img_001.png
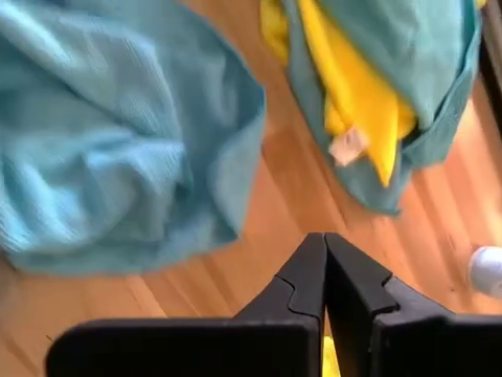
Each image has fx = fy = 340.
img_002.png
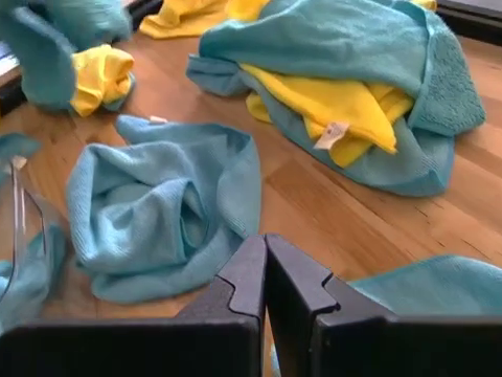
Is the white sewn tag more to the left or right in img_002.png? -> Right.
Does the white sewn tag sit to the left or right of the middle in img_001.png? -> Right.
